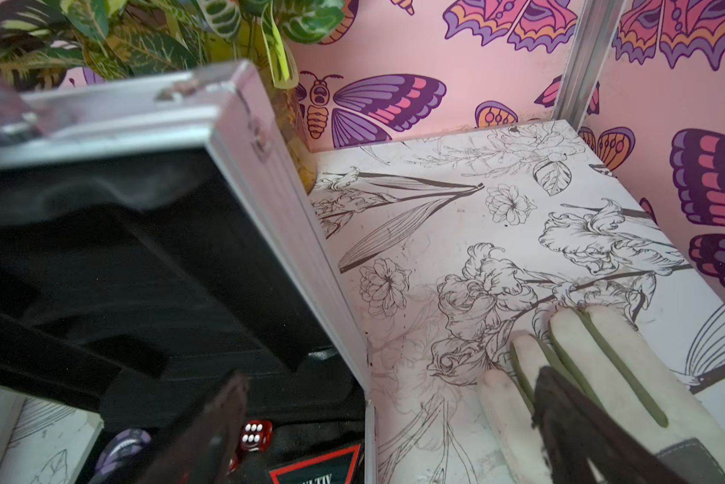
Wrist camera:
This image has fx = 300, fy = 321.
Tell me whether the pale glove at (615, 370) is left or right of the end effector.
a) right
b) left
a
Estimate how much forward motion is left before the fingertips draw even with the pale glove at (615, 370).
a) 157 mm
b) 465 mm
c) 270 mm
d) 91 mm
d
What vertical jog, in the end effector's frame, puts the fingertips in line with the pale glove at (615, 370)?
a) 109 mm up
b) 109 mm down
b
